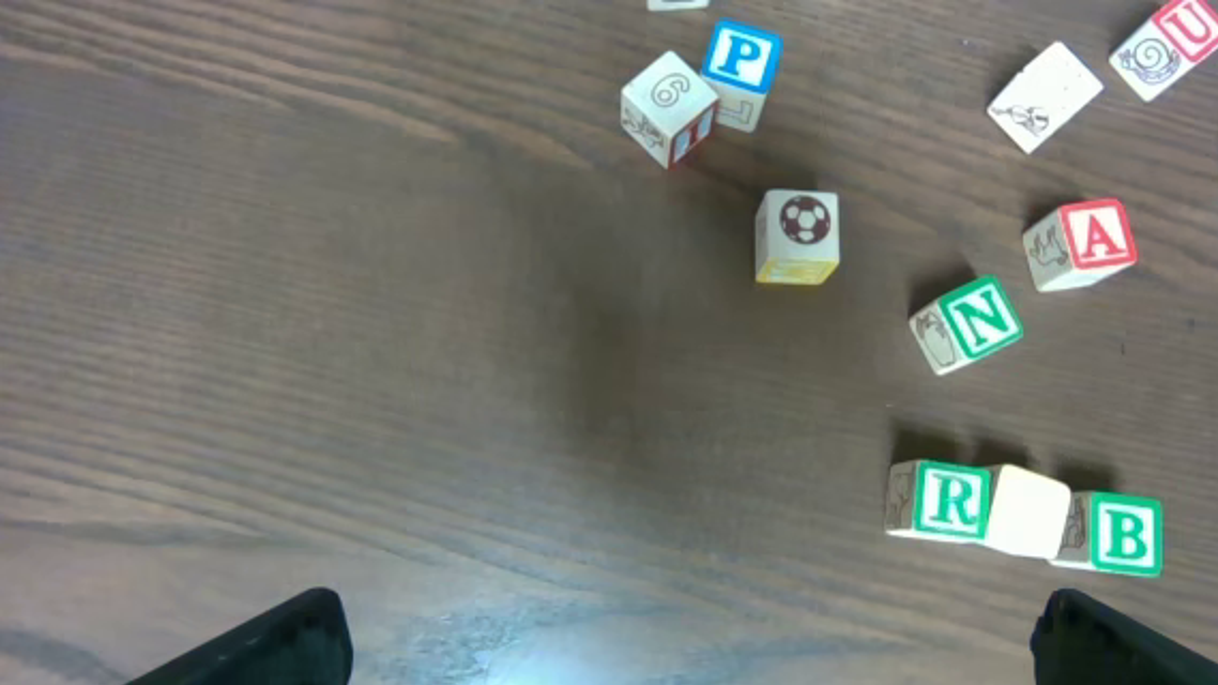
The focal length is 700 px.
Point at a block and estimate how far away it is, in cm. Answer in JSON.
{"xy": [1049, 93], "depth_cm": 30.6}
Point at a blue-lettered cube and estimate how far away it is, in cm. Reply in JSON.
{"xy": [739, 67], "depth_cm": 29.5}
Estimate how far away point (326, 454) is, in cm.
28.0
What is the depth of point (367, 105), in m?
0.309
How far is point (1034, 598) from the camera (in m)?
0.294
